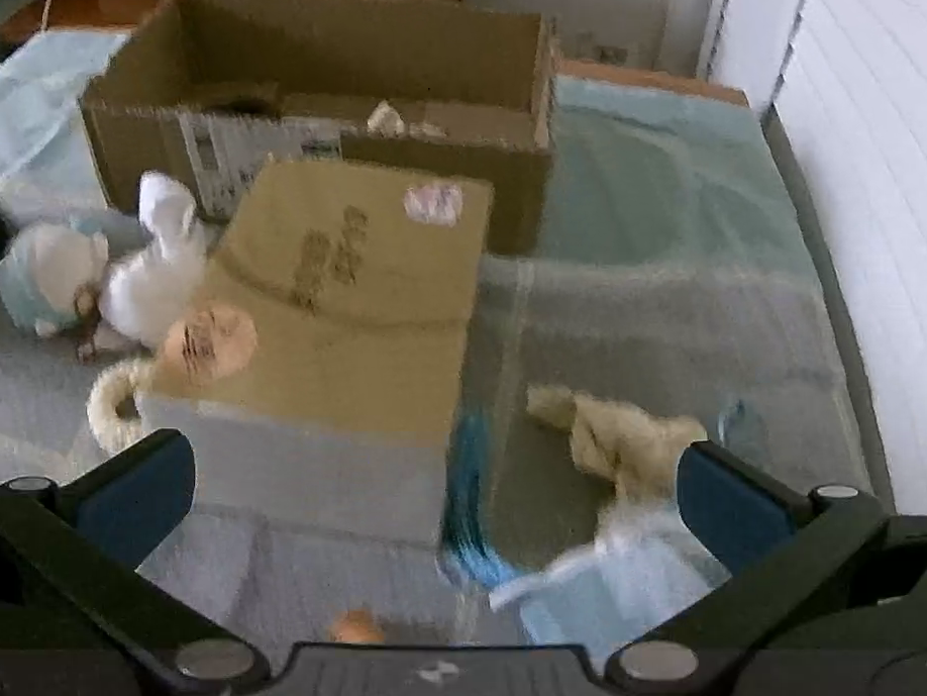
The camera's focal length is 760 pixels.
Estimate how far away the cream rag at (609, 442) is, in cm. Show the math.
Physical span ≈ 2.8 cm
Opposite edges: (600, 481), (620, 401)
Span in the image = sqrt((620 - 600)^2 + (481 - 401)^2) = 82 px
Distance from the camera = focal length * physical span / span in the image = 760 * 2.8 / 82 = 26.0 cm
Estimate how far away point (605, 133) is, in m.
0.440
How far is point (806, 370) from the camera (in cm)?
29.9
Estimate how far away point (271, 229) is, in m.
0.268
